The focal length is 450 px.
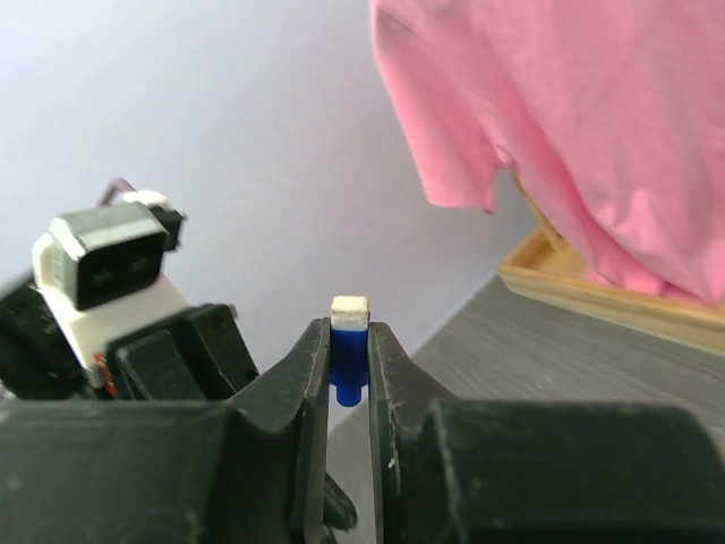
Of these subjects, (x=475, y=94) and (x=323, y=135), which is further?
(x=323, y=135)

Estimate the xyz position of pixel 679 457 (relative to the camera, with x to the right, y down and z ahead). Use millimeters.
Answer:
(23, 13, 32)

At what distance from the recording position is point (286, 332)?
0.750 meters

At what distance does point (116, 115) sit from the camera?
603mm

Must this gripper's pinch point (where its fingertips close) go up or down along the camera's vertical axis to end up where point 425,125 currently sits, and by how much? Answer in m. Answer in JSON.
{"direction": "up", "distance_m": 0.171}

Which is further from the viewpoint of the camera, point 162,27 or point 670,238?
point 162,27

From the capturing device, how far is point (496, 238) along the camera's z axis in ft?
2.739

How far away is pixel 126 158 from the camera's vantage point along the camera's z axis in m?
0.619

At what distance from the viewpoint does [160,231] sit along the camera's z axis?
0.667 feet

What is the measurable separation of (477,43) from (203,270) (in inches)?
19.30

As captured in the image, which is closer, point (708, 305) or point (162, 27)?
point (708, 305)

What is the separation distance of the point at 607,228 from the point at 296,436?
503 millimetres

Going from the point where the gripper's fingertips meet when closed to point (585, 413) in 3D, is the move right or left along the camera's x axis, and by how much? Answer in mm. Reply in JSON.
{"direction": "right", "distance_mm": 20}

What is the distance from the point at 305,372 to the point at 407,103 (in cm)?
39.8

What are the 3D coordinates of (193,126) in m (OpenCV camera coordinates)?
(-0.236, -0.218, 0.639)

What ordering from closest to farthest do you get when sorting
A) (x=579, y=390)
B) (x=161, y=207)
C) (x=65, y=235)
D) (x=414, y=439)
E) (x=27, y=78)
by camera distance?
(x=414, y=439) → (x=65, y=235) → (x=161, y=207) → (x=579, y=390) → (x=27, y=78)

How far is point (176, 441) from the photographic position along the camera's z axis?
0.033 meters

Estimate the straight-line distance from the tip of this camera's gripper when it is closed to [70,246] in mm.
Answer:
123

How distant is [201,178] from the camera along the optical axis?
25.92 inches

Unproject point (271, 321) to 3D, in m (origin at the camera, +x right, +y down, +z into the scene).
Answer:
(-0.141, 0.073, 0.738)

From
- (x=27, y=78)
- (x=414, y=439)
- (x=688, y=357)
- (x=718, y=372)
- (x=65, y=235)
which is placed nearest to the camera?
(x=414, y=439)

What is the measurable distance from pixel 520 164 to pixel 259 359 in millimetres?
505

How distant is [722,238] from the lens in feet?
1.527

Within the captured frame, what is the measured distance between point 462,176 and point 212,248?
40.2cm

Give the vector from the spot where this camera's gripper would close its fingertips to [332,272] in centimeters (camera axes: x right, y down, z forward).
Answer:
(-3.8, -2.6, 60.5)

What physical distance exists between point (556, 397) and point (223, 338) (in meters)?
0.430

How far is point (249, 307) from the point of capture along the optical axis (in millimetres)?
721
